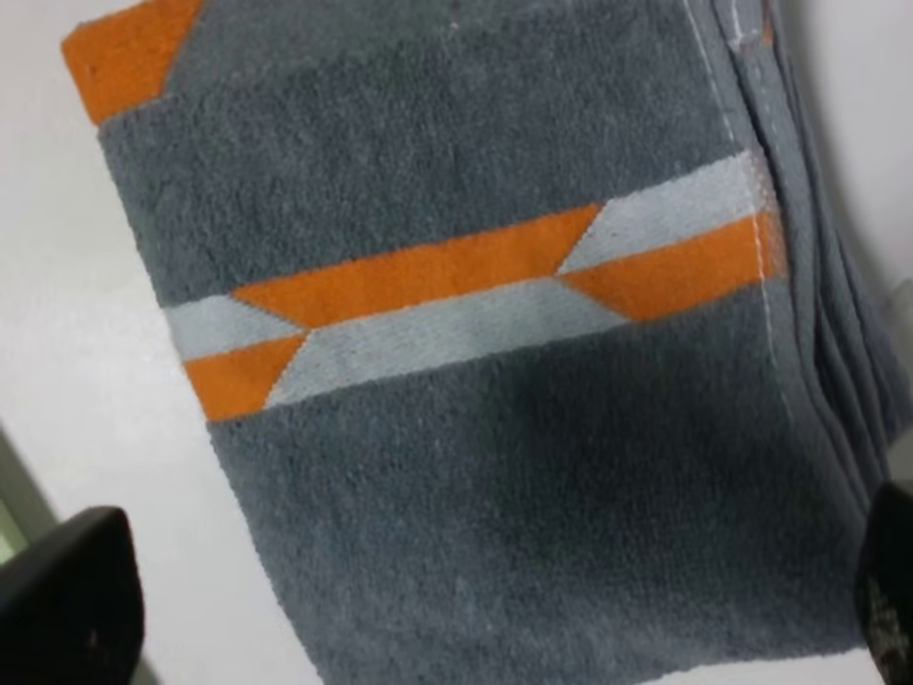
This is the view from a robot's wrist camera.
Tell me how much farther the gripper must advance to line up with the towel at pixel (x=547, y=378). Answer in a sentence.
Along the tool axis, the towel at pixel (x=547, y=378) sits beyond the tool tip by 7.8 cm.
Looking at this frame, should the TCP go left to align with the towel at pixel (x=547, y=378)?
no
